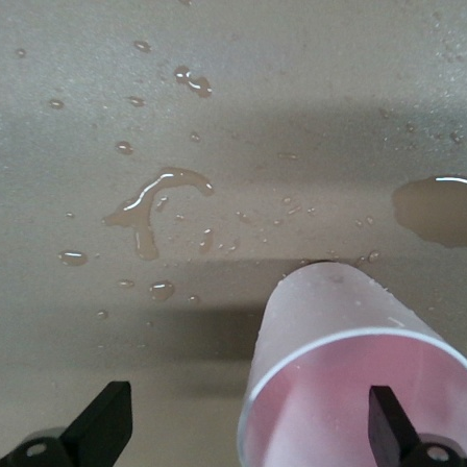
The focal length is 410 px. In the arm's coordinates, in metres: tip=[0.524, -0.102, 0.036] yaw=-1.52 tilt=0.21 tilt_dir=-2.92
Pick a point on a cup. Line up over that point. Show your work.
Cup: pixel (337, 338)
Where the gripper would land: (251, 407)
Offset right in the picture: about 0.027 m
Offset up in the picture: about 0.051 m
Picture right, in the arm's axes = (cos(yaw), sin(yaw)) = (cos(-1.52), sin(-1.52)) = (0.051, -0.999)
Picture up, in the arm's axes = (-sin(yaw), cos(yaw)) = (0.999, 0.051)
Move = offset right * picture right + offset up * picture up = 0.027 * (0.051, -0.999) + 0.051 * (0.999, 0.051) = (0.052, -0.024) m
New position = tip + move = (0.524, -0.102) + (0.052, -0.024) = (0.576, -0.126) m
Distance to move = sqrt(0.052^2 + (-0.024)^2) = 0.057 m
Already lined up (within 0.02 m)? 0.057 >= 0.02, so no
